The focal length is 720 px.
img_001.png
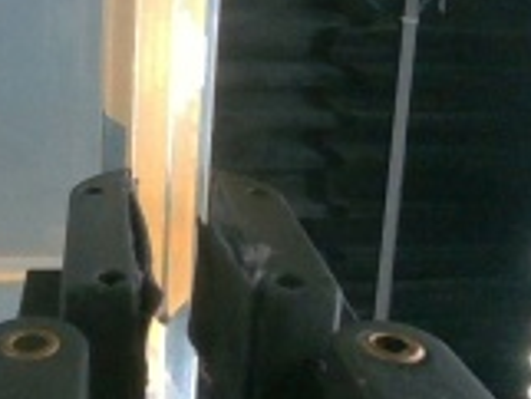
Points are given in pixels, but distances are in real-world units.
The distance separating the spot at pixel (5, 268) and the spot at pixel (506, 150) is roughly 2.66m.
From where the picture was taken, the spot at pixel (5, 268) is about 0.16m away.
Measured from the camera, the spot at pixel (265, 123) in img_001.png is 2.32m away.
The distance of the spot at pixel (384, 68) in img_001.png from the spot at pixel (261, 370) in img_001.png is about 2.41m.
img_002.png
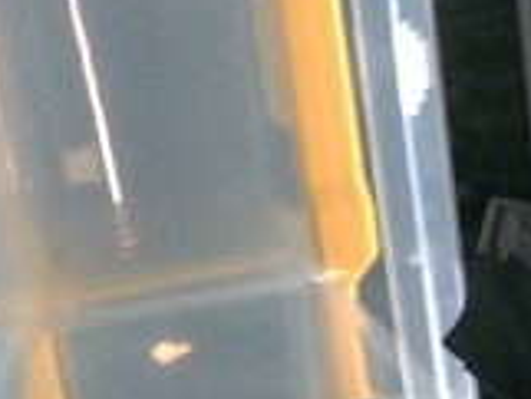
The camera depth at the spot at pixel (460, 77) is 2.37m.
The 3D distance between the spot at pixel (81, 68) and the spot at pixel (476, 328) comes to 0.14m.
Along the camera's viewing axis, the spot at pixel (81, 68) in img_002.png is 0.20m out.
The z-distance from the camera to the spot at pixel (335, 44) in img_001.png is 2.34m.
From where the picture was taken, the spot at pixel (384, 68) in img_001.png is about 2.42m away.
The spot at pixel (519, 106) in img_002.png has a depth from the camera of 2.43m.
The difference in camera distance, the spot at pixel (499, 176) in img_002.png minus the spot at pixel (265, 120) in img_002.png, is 2.23m.
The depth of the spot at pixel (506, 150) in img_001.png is 2.68m.
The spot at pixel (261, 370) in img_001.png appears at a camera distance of 0.08m.
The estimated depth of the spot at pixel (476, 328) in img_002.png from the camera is 0.10m.
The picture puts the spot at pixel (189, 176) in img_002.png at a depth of 0.22m.
